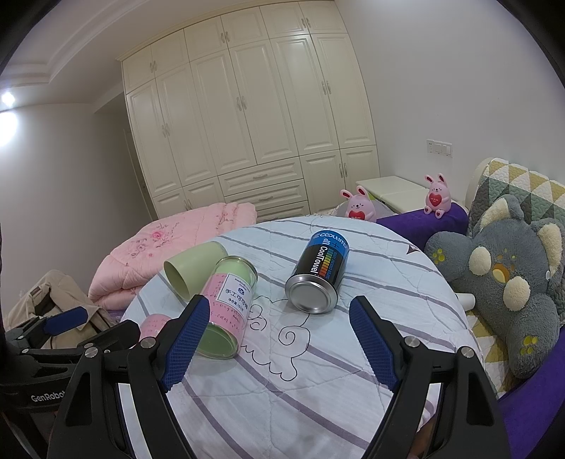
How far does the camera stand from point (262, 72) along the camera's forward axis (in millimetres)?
1548

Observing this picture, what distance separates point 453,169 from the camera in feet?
2.93

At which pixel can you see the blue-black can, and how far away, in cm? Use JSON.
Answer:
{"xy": [320, 272], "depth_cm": 23.8}

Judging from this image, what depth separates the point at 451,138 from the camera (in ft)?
2.68

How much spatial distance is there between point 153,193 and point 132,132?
0.73m

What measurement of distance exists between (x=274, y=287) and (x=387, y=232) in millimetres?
247

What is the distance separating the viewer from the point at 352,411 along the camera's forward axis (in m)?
0.14

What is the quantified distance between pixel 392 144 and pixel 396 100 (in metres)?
0.41

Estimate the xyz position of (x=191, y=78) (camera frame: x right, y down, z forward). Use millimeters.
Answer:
(-833, -1573, 1525)

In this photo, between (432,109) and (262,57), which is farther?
(262,57)

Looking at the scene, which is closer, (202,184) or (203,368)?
(203,368)

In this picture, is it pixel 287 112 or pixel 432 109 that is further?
pixel 287 112

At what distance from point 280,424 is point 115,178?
11.827ft

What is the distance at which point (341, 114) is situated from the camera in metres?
1.73

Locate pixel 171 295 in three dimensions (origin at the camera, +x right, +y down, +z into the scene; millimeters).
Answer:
(-198, 97, 360)

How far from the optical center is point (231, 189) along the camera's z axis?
79.57 inches

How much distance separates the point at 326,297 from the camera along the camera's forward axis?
0.771 feet

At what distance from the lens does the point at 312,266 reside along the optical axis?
0.25 metres
